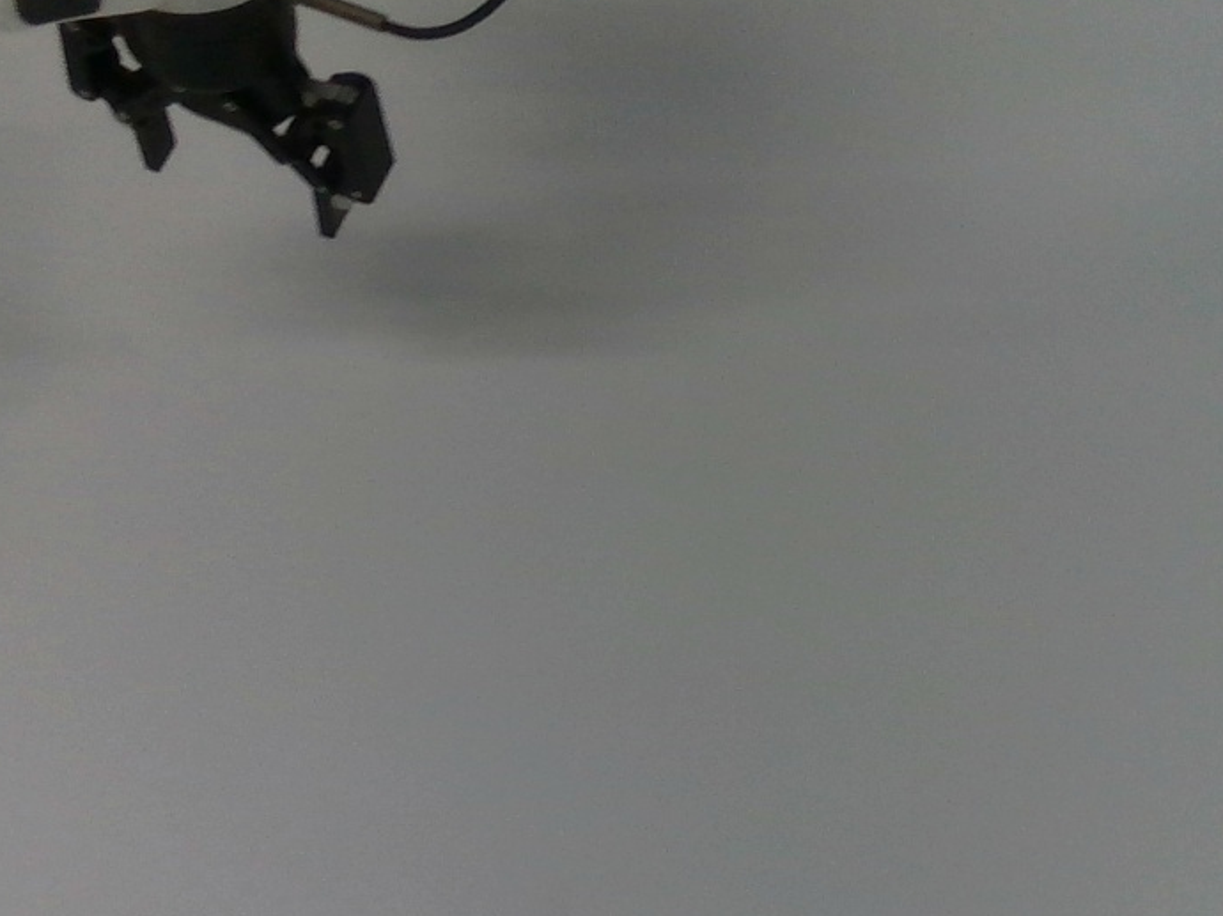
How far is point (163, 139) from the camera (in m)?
0.777
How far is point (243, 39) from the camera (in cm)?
64.5
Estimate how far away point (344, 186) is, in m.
0.730
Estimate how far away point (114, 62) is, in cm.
74.4
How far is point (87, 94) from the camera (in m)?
0.739
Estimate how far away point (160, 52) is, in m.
0.648
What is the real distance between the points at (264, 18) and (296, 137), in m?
0.084
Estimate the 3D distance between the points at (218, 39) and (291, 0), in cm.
4.1
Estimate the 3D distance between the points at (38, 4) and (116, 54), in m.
0.151
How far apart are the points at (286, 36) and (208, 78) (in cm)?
3.8
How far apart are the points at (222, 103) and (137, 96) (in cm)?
5.2
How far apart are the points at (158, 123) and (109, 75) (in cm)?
3.3
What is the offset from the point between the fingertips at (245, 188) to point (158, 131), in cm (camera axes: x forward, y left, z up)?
-1.7, 3.8, 2.4
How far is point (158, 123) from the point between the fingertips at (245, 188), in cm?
5.0
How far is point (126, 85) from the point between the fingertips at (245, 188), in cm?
7.3
